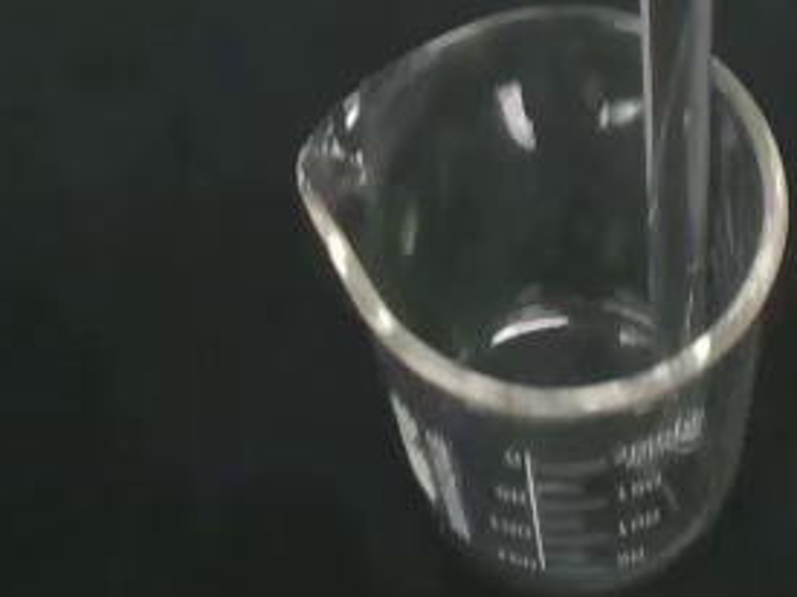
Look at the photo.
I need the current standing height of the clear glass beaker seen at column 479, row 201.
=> Its top is 9.9 cm up.
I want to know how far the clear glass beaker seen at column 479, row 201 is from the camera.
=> That's 31.2 cm.
